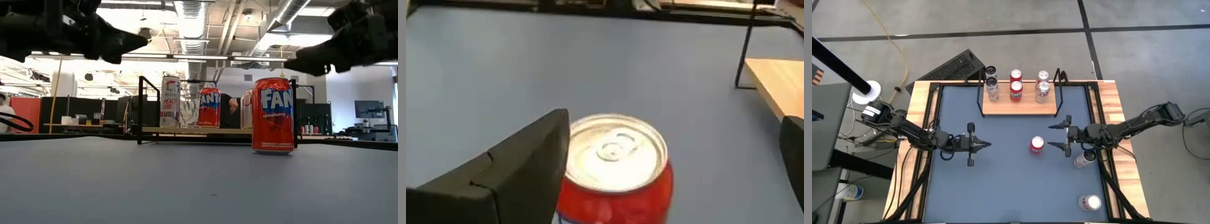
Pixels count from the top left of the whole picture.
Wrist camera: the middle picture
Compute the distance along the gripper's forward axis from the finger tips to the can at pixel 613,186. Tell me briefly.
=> Approximately 2.4 cm.
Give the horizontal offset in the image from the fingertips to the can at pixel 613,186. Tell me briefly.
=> Estimate: 2.6 cm to the left.
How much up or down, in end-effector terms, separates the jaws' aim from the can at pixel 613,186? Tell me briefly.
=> Looks like 4.2 cm down.
